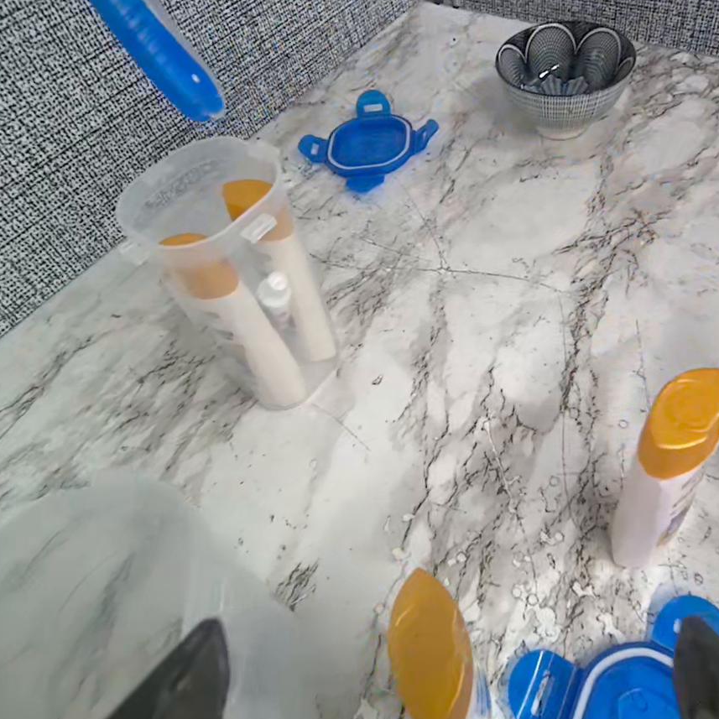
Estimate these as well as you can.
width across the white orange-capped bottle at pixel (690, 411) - 2.4 cm
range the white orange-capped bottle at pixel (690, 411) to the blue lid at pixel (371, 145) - 37.6 cm
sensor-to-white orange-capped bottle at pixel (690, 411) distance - 19.6 cm
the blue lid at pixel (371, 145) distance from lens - 49.5 cm
